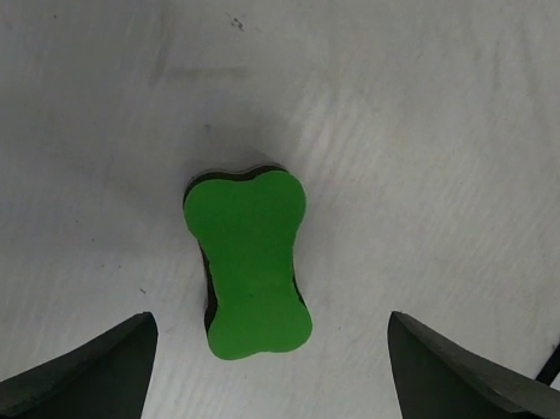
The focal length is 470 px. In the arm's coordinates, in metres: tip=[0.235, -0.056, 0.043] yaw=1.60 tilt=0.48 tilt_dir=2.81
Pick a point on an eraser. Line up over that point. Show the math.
Eraser: at (250, 265)
Going straight down, the gripper lands at: (244, 289)
Offset right in the image ≈ 0.003 m
Offset up in the image ≈ 0.009 m
Image right, in the arm's axes = (cos(yaw), sin(yaw)) = (cos(1.60), sin(1.60)) = (-0.029, 1.000)
Image up, in the arm's axes = (-sin(yaw), cos(yaw)) = (-1.000, -0.029)
Move = offset right · image right + offset up · image up = 0.003 · (-0.029, 1.000) + 0.009 · (-1.000, -0.029) = (-0.009, 0.003) m
Goal = tip + move = (0.235, -0.056) + (-0.009, 0.003) = (0.226, -0.053) m
Distance to move = √((-0.009)² + 0.003²) = 0.009 m
Lined up already (within 0.02 m)? 0.009 < 0.02, so yes
